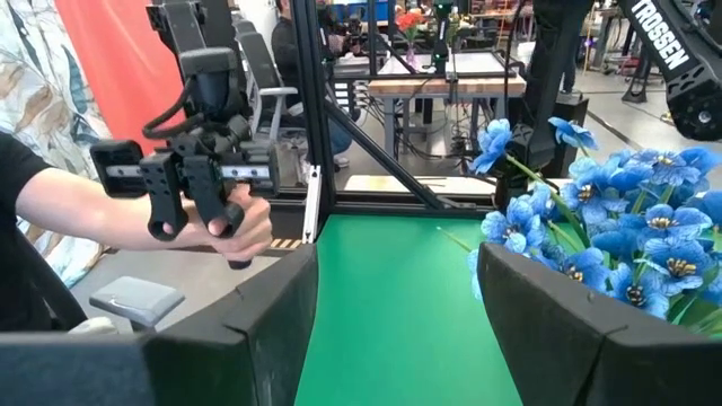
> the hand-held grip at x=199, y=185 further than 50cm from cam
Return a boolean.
False
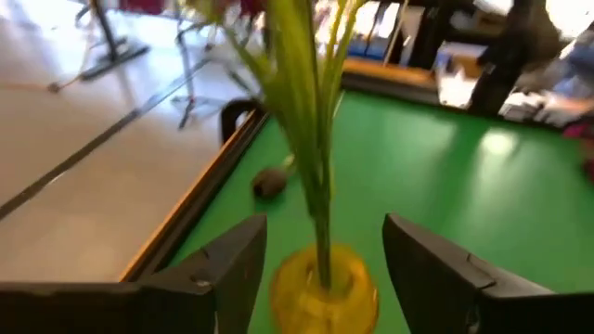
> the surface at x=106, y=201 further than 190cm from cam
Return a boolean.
False
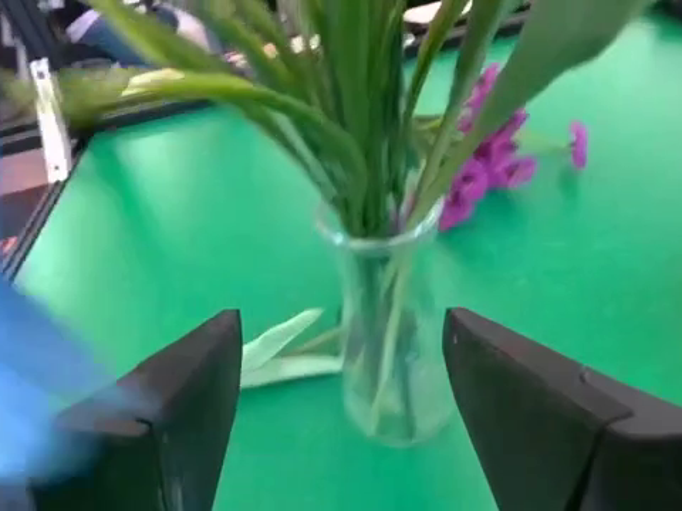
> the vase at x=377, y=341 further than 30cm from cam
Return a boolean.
False
